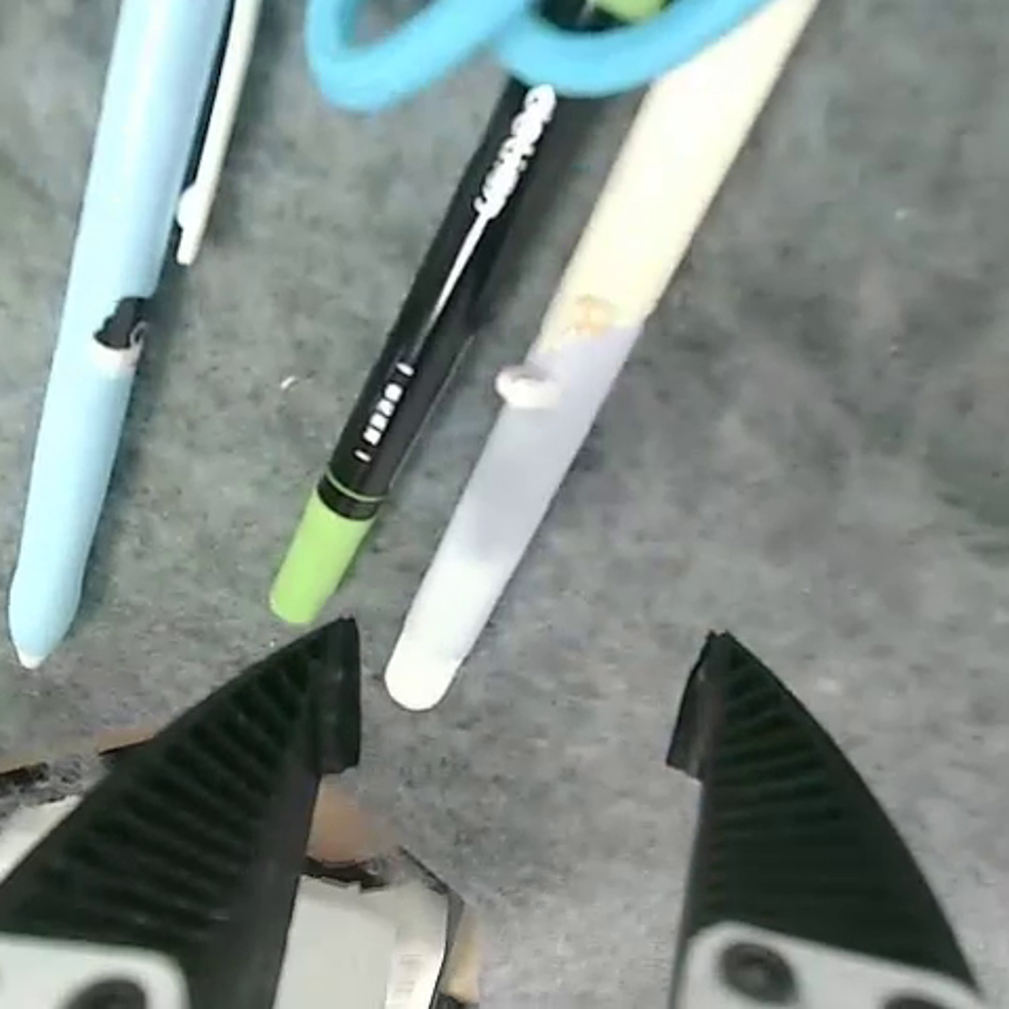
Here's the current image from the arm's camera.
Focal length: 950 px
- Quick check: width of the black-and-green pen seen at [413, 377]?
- 11mm
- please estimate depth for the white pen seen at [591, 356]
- 135mm
